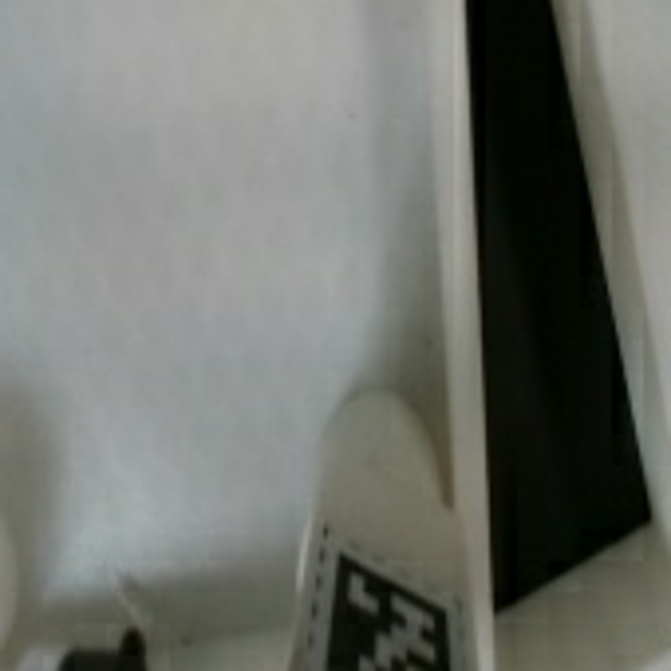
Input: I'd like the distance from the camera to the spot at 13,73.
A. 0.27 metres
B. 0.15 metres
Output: B
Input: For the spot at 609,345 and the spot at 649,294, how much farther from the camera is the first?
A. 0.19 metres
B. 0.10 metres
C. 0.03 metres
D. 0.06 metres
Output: C
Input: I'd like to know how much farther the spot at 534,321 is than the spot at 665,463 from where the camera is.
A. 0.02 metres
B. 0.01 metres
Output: A
